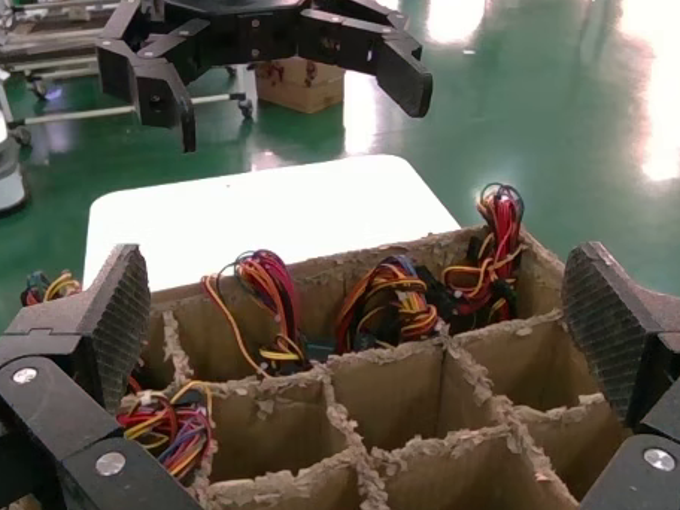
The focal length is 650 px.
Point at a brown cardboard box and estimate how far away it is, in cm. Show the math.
Position in the image: (298, 85)
Edges: (257, 85), (343, 85)
Apparent span = 343 − 257 = 86 px
Actual span ≈ 40.4 cm
Depth = focal length × actual span ÷ apparent span = 650 × 40.4 ÷ 86 = 305.3 cm
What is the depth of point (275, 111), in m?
3.09
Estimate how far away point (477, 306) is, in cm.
50.1
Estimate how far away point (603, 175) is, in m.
2.49
